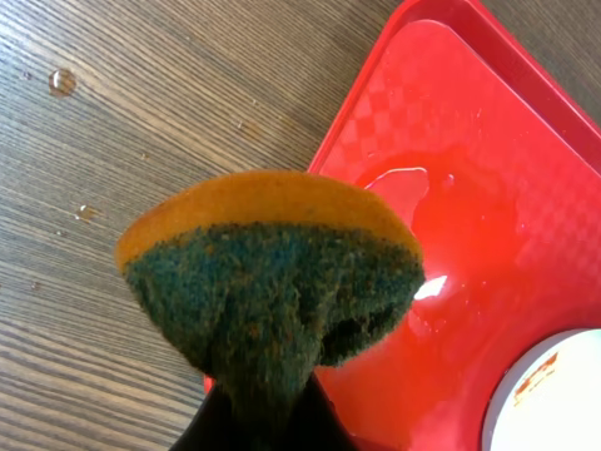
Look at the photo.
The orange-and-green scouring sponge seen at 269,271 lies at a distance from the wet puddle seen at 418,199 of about twenty-three centimetres.
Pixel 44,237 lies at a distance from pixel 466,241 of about twenty-seven centimetres.
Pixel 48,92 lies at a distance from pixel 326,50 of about fifteen centimetres.
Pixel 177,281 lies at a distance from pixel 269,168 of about seventeen centimetres.
